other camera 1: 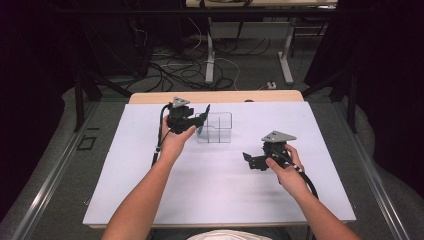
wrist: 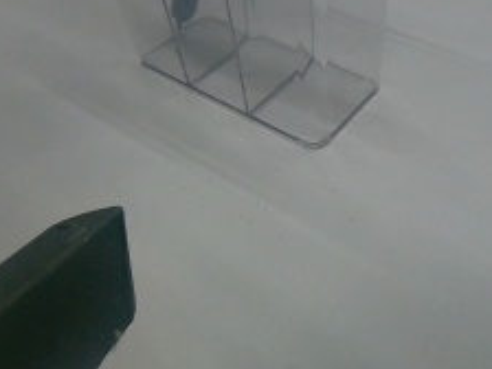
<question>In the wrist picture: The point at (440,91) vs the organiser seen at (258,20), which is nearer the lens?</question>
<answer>the organiser seen at (258,20)</answer>
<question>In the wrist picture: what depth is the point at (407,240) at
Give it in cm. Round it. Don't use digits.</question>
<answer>eighteen centimetres</answer>
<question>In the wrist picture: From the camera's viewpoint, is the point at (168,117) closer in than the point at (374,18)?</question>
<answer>no</answer>
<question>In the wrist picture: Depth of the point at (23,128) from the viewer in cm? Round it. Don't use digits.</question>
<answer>twenty-six centimetres</answer>
